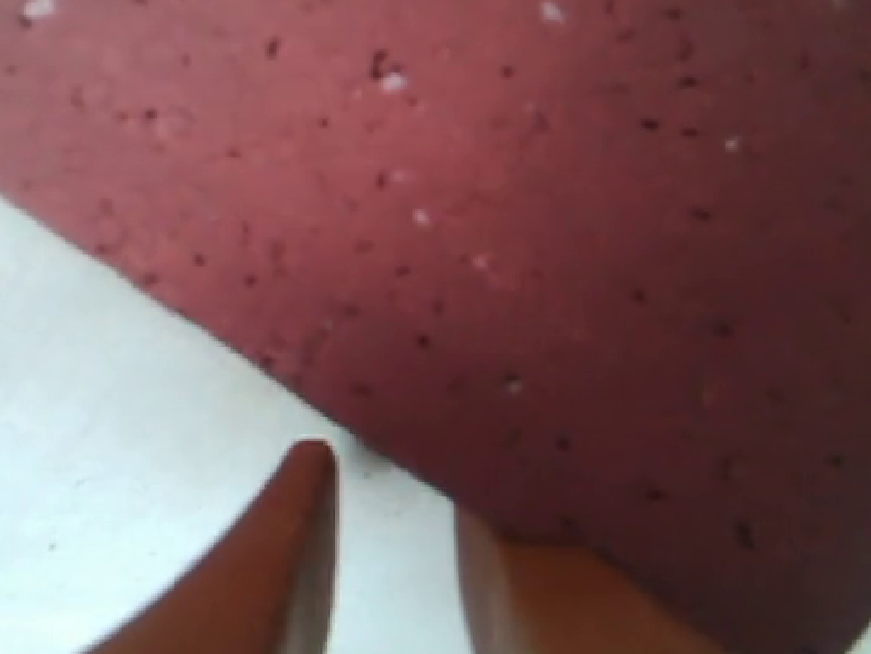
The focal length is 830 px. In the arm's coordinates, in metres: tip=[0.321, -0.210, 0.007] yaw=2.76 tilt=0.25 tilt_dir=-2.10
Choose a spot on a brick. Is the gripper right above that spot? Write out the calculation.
Brick: pixel (528, 166)
Going straight down, the gripper lands at: (394, 465)
Error right in the picture ~ 0.011 m
Error up in the picture ~ 0.046 m
Picture right, in the arm's axes = (cos(yaw), sin(yaw)) = (cos(2.76), sin(2.76)) = (-0.928, 0.372)
Picture up, in the arm's axes = (-sin(yaw), cos(yaw)) = (-0.372, -0.928)
Move = error right * picture right + error up * picture up = 0.011 * (-0.928, 0.372) + 0.046 * (-0.372, -0.928) = (-0.027, -0.039) m
Target = tip + move = (0.321, -0.210) + (-0.027, -0.039) = (0.294, -0.249) m
Length of the move = sqrt((-0.027)**2 + (-0.039)**2) = 0.047 m
Lined up (within 0.02 m)? 0.047 >= 0.02, so no
